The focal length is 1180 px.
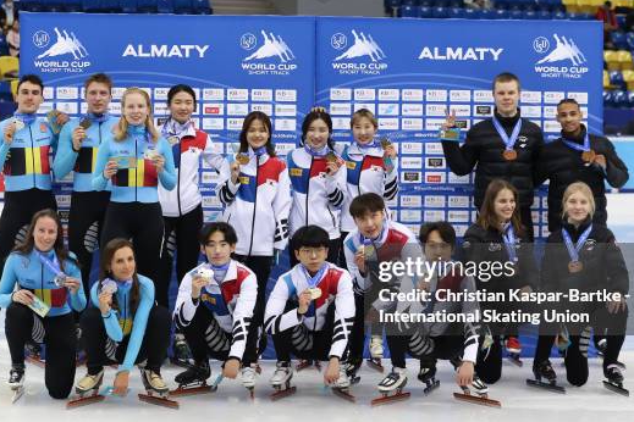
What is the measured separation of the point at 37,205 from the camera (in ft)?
25.6

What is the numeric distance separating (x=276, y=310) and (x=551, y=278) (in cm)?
175

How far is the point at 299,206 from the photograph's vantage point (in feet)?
25.9

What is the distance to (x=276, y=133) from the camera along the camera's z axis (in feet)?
27.5

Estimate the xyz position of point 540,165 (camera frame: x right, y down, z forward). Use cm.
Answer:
(152, -31, 807)

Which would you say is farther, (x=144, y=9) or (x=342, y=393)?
(x=144, y=9)

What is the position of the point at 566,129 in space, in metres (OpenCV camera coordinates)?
(1.68, -0.55, 7.98)

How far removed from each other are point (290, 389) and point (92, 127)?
88.1 inches

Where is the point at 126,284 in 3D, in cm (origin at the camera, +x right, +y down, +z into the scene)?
(-109, 42, 678)

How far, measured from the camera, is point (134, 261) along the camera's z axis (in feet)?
24.0

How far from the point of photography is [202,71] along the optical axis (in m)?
8.33

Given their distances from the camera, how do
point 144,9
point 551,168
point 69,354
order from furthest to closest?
point 144,9, point 551,168, point 69,354

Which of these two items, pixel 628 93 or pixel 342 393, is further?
pixel 628 93

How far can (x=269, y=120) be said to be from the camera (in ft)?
25.3

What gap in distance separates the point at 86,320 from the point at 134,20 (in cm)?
249

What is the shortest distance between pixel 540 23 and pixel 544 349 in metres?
2.44

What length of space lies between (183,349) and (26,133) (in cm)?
178

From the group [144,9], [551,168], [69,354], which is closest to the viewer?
[69,354]

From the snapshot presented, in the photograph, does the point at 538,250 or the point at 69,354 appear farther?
the point at 538,250

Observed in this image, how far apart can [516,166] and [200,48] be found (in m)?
2.35

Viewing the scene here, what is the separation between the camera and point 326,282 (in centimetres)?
704

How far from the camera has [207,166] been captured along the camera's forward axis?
27.4ft

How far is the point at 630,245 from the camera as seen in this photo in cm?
1273
